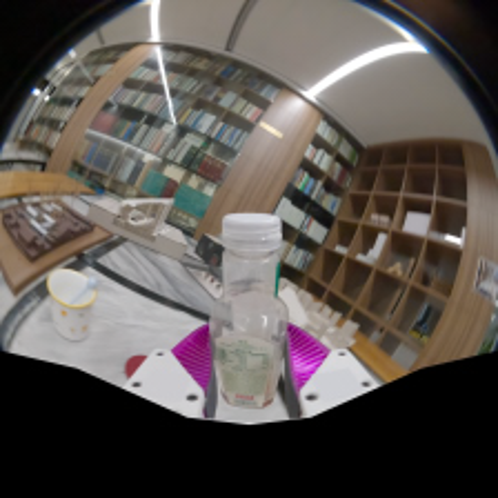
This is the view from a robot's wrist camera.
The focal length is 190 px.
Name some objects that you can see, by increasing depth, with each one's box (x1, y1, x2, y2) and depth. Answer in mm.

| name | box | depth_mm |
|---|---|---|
| red round object | [124, 356, 147, 378] | 239 |
| wooden cubby shelf | [378, 231, 425, 280] | 1850 |
| bookshelf | [69, 44, 280, 236] | 1940 |
| wooden cubby shelf | [358, 271, 407, 322] | 1954 |
| teal book | [140, 169, 169, 198] | 2057 |
| wooden cubby shelf | [382, 145, 409, 167] | 2191 |
| teal book | [173, 185, 211, 218] | 2211 |
| wooden cubby shelf | [374, 167, 405, 193] | 2254 |
| wooden cubby shelf | [331, 258, 371, 300] | 2376 |
| wooden cubby shelf | [325, 220, 358, 251] | 2747 |
| bookshelf | [273, 116, 360, 296] | 2958 |

